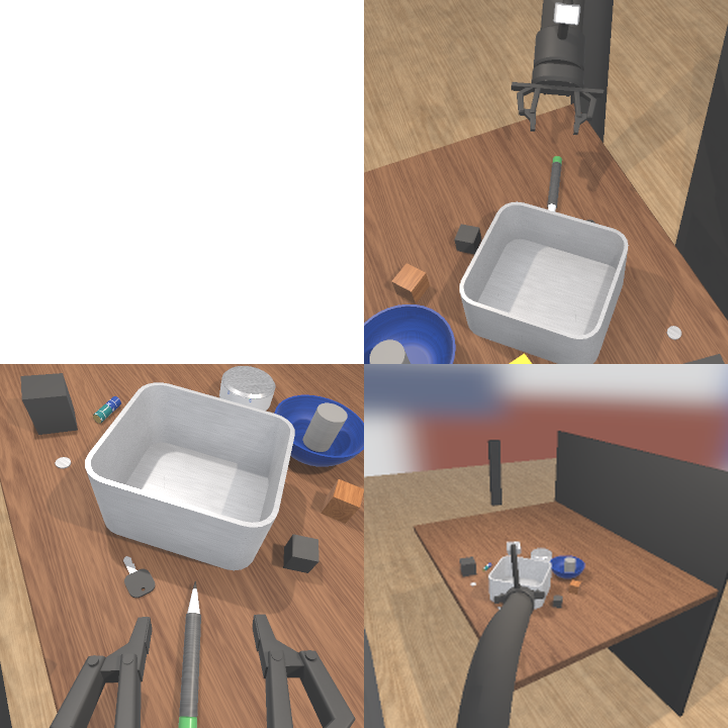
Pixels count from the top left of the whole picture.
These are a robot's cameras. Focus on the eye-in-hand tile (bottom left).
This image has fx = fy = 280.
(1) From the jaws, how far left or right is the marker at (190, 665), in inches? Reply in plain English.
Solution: Compared with the fingertips, the marker at (190, 665) sits off to the side by 0.4 in left.
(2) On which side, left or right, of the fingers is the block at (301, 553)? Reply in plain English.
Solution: The lateral correction needed for the block at (301, 553) is to the right.
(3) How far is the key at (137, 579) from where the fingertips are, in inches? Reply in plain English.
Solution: The separation between the fingertips and the key at (137, 579) measures 6.1 in.
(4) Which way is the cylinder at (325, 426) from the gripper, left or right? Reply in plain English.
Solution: To line up with the cylinder at (325, 426), the gripper must shift right.
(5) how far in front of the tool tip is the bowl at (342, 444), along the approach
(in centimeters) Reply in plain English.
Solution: Along where the gripper points, the separation between its tips and the bowl at (342, 444) is 32.2 cm.
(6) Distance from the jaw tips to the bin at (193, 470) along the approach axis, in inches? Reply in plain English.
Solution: In the pointing direction, the distance still to close between the jaws and the bin at (193, 470) is 10.4 in.
